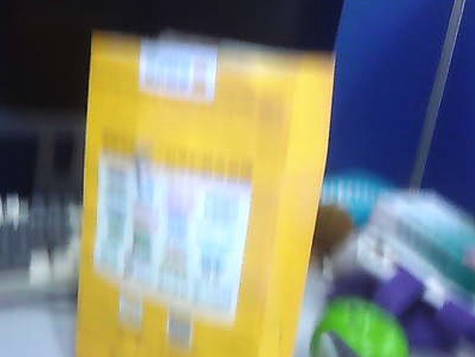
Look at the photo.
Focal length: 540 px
### Tell me which way, left or right, the TCP should go for the yellow paper bag seen at (202, 229). Tell me briefly.
Hmm, right.

### Forward distance along the gripper's pointing direction, fingertips to the yellow paper bag seen at (202, 229)? Tell me briefly.
The yellow paper bag seen at (202, 229): 21.5 centimetres.

